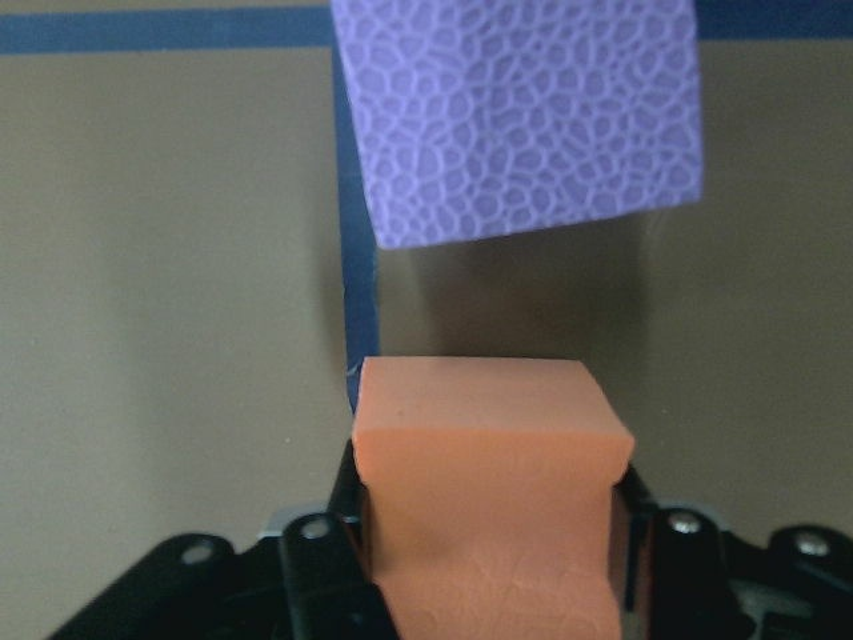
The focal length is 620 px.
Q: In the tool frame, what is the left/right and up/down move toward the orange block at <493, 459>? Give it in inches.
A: 0.0 inches to the right / 0.5 inches up
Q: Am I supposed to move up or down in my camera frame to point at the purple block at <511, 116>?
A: up
